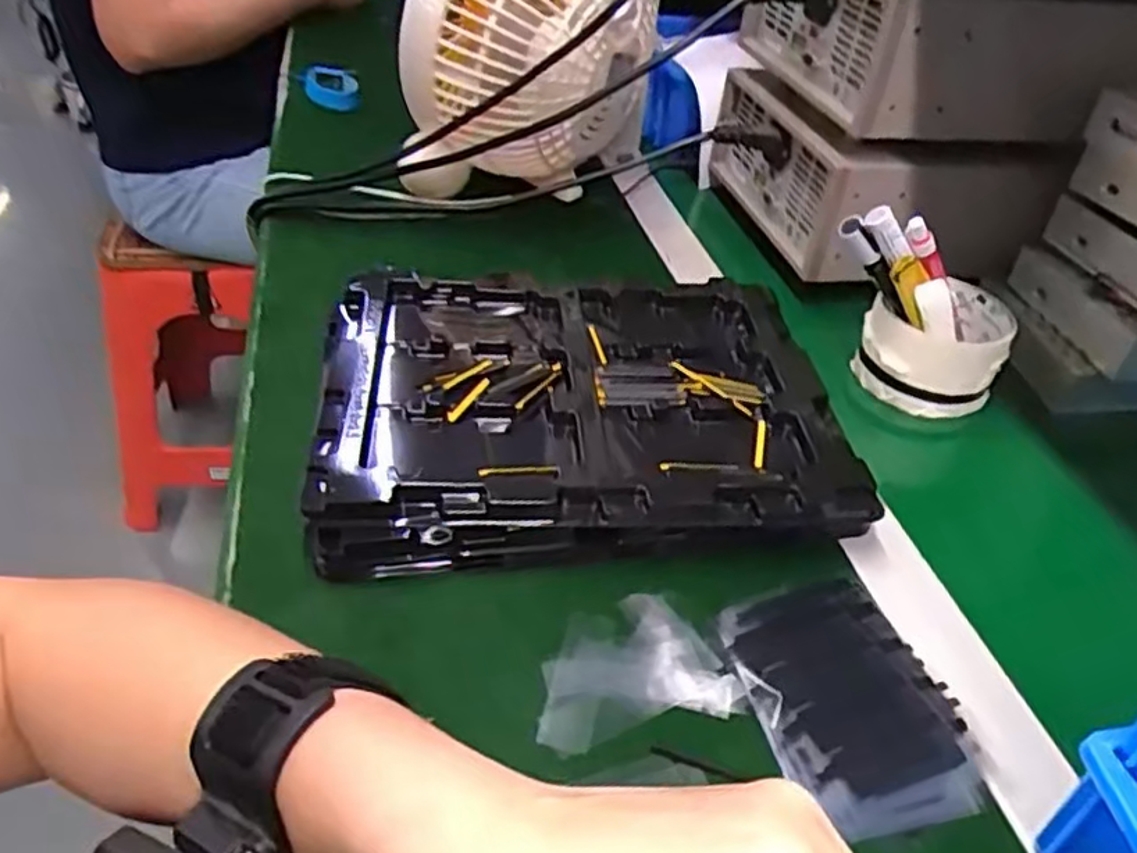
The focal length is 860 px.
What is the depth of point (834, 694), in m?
0.35
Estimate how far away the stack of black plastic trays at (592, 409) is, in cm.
46.5
